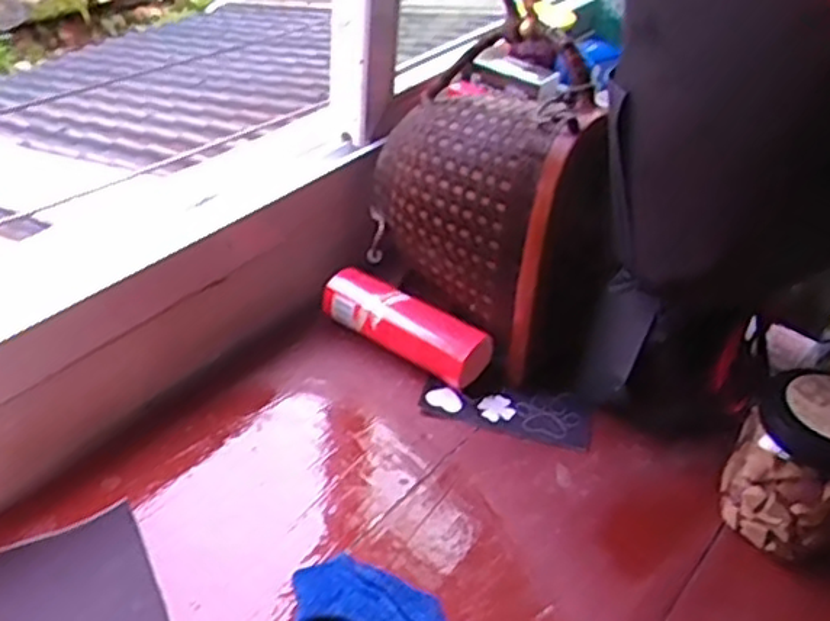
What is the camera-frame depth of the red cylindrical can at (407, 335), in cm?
74.7
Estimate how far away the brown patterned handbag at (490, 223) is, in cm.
71.4
